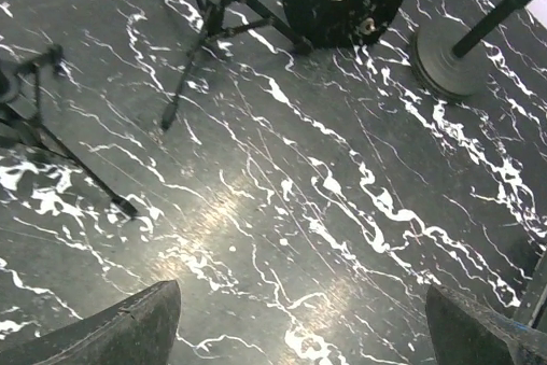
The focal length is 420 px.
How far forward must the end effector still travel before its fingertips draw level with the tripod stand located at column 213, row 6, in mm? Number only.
283
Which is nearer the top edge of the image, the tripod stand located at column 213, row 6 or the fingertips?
the tripod stand located at column 213, row 6
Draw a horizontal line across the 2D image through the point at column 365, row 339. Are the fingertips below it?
no
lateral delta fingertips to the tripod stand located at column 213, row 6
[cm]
7.6 left
